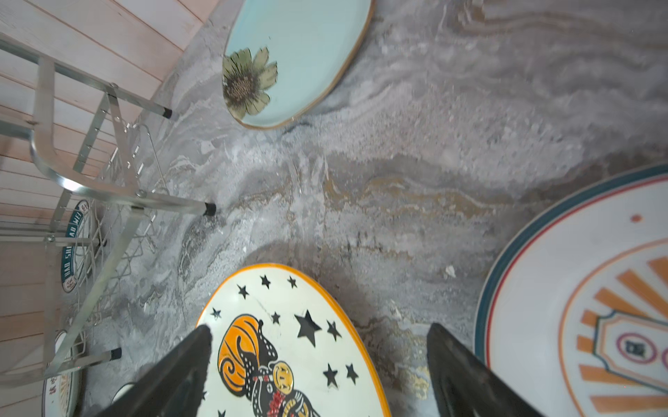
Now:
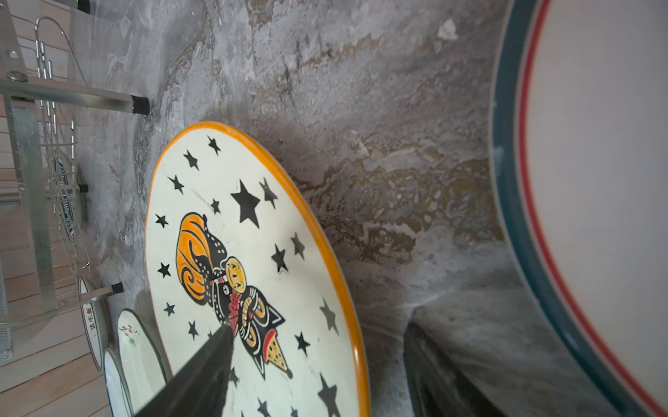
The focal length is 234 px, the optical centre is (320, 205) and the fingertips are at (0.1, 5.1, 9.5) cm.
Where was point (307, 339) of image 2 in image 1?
out of view
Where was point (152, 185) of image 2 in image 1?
[220, 286]
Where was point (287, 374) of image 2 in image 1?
out of view
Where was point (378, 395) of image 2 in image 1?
out of view
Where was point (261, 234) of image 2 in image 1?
[316, 352]
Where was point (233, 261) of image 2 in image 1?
[282, 365]
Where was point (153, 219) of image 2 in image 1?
[209, 311]
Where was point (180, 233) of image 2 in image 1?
[230, 327]
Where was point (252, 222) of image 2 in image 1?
[309, 341]
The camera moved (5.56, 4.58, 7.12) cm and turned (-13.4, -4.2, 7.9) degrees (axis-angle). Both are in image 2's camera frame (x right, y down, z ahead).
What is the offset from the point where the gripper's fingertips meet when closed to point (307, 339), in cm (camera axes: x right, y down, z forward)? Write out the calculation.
Same point in image 1: out of view, so can't triangulate
Depth by eye ≈ 11.0 cm
Right of the camera ≈ -0.6 cm
Down from the camera ≈ 5.9 cm
From the fingertips = (right, down, depth) − fingertips = (-0.6, 5.9, 11.0) − (0.1, 5.1, 9.5) = (-0.7, 0.8, 1.5) cm
Between the fingers? maybe
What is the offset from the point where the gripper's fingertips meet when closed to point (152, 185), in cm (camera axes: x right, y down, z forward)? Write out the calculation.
Same point in image 1: (220, 286)
Lens distortion: small
Corrected for the turn = (220, 286) rotated by (13.4, 4.2, -7.9) degrees = (252, 238)
Disparity in x = 252 − 152 = 100 px
Pixels from centre = 252 − 320 = -68 px
Depth = (focal length × move right − pixels from centre × move ahead) ÷ disparity = (234 × 5.56 − (-68) × 7.12) ÷ 100 = (1301.04 − (-484.16)) ÷ 100 = 1785.2 ÷ 100 = 17.9 cm
Right of the camera = (x − centre x) × depth ÷ focal length = (152 − 320) × 17.9 ÷ 234 = -12.9 cm
Down from the camera = (y − centre y) × depth ÷ focal length = (185 − 205) × 17.9 ÷ 234 = -1.5 cm
From the fingertips = (right, down, depth) − fingertips = (-12.9, -1.5, 17.9) − (0.1, 5.1, 9.5) = (-13.0, -6.6, 8.4) cm
Between the fingers? no
